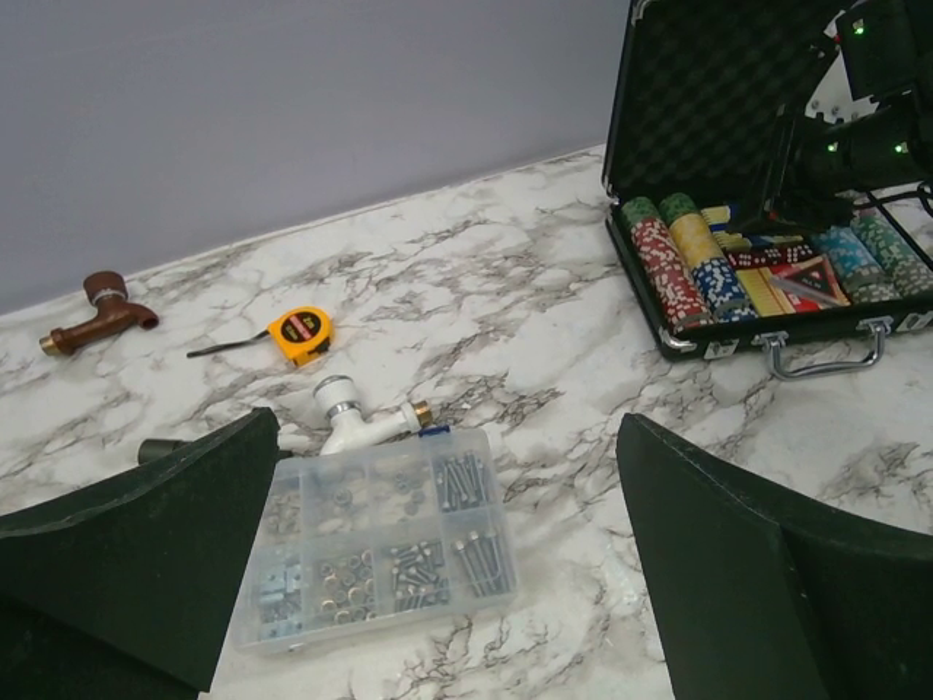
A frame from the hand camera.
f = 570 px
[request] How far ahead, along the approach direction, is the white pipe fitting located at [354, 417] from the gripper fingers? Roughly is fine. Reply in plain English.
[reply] The approach-axis offset between the TCP and the white pipe fitting located at [354, 417] is 20 cm.
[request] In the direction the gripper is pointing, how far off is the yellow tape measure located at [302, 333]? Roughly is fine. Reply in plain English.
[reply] In the gripper's forward direction, the gap from the tips to the yellow tape measure located at [302, 333] measures 30 cm.
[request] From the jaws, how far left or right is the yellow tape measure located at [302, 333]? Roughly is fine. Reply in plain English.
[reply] The off-center distance of the yellow tape measure located at [302, 333] from the gripper centerline is 16 cm left.
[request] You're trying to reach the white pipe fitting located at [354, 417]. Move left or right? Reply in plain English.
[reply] From the hand's current position, the white pipe fitting located at [354, 417] is to the left.
